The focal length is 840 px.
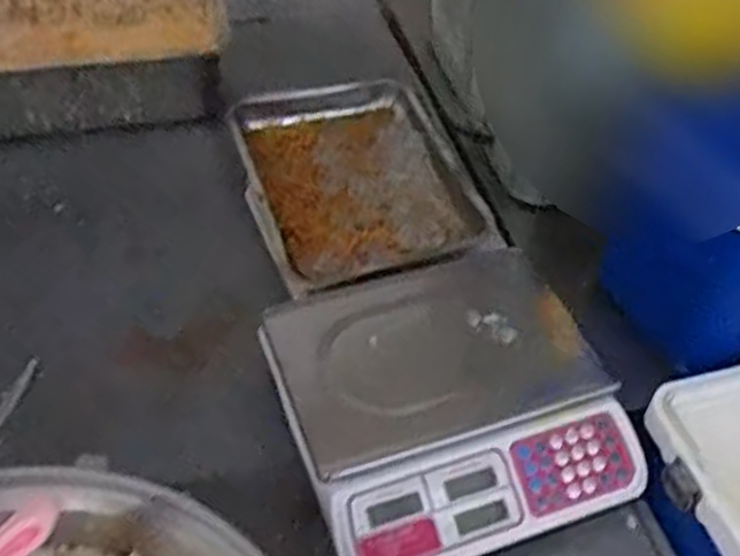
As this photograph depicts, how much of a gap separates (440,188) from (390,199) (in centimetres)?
7.4

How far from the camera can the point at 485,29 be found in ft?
3.969

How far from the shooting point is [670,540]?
811 mm

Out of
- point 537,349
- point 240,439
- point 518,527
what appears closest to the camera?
point 518,527

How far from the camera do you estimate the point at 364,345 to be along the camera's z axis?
0.895 metres

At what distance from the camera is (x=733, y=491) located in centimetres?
101.3

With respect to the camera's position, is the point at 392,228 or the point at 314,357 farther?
the point at 392,228

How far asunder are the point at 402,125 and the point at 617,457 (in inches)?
25.27

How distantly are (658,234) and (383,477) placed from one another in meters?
0.447

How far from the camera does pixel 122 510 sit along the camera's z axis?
68.9 cm

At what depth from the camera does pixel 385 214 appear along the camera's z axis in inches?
46.39

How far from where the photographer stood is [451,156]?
123.8 centimetres

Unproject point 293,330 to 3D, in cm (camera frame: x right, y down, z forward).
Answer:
(-8.0, 5.5, 89.0)

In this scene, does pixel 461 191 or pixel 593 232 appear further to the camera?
pixel 461 191

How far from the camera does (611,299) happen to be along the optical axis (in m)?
1.003

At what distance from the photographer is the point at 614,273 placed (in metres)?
1.003

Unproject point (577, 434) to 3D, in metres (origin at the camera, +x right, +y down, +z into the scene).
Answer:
(0.212, 0.160, 0.841)

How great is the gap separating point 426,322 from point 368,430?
13.3 centimetres

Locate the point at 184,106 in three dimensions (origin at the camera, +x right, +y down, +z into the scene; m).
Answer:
(-0.307, -0.286, 1.418)

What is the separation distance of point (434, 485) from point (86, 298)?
2.969 ft

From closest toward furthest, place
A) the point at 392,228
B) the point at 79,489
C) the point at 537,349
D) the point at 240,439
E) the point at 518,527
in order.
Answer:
1. the point at 79,489
2. the point at 518,527
3. the point at 240,439
4. the point at 537,349
5. the point at 392,228

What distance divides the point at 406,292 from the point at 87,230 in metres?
0.720
